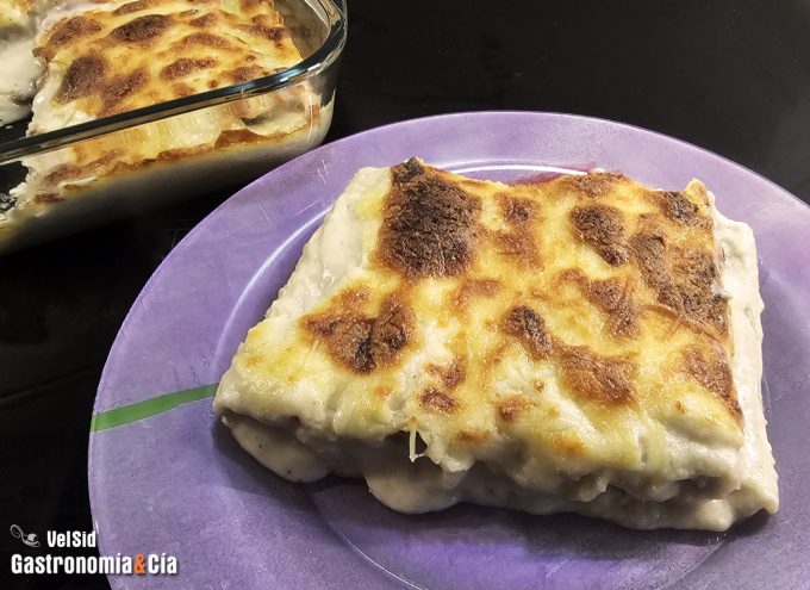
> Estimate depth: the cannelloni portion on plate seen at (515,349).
That's 13.8 inches.
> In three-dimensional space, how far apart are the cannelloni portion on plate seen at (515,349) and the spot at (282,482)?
About 3.4 inches apart.
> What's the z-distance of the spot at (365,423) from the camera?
Estimated at 13.5 inches.
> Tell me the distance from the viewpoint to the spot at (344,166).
That's 17.6 inches.
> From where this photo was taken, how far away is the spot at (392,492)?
Looks like 14.3 inches.
